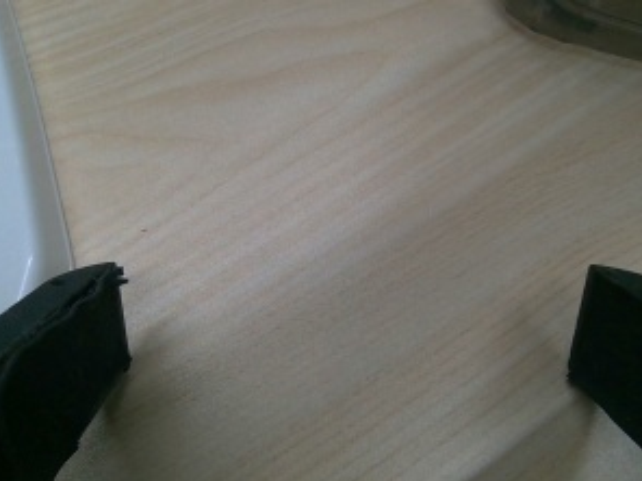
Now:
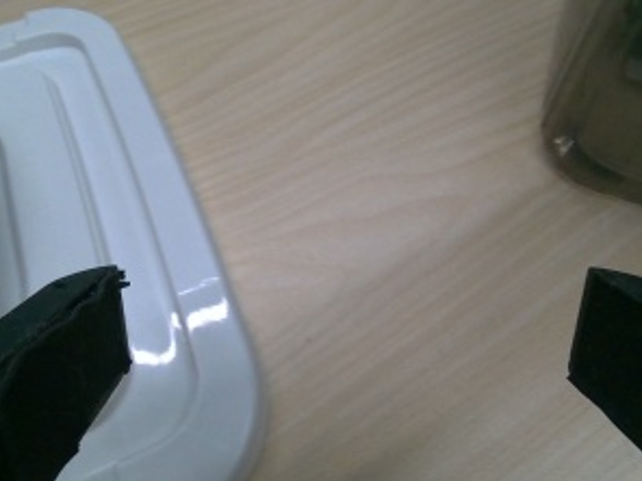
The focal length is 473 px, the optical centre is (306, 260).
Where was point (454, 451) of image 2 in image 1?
[333, 375]
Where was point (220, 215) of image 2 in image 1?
[52, 80]
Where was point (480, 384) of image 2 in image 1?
[380, 285]
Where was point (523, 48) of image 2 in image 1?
out of view
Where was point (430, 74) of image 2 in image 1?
out of view
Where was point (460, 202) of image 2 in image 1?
[377, 59]
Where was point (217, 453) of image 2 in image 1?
out of view
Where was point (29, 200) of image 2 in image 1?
out of view
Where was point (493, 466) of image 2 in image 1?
[388, 395]
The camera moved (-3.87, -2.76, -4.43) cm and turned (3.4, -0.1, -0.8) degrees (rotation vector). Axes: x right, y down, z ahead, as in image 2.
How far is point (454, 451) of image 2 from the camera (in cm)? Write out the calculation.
Same point in image 1: (333, 375)
Lens distortion: small
Without the rotation = (333, 375) rotated by (-3.4, 0.1, 0.8) degrees = (332, 406)
Shift in x = 332 − 454 = -122 px
Pixels from centre = 332 − 306 = 26 px
Depth = (focal length × move right − pixels from centre × move ahead) / shift = (473 × (-3.87) − 26 × (-4.43)) / (-122) = (-1830.51 − (-115.18)) / (-122) = -1715.33 / (-122) = 14.1 cm
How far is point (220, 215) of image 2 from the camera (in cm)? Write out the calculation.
Same point in image 1: (52, 80)
Lens distortion: small
Without the rotation = (52, 80) rotated by (-3.4, 0.1, 0.8) degrees = (61, 108)
Shift in x = 61 − 220 = -159 px
Pixels from centre = 61 − 306 = -245 px
Depth = (focal length × move right − pixels from centre × move ahead) / shift = (473 × (-3.87) − (-245) × (-4.43)) / (-159) = (-1830.51 − 1085.35) / (-159) = -2915.86 / (-159) = 18.3 cm
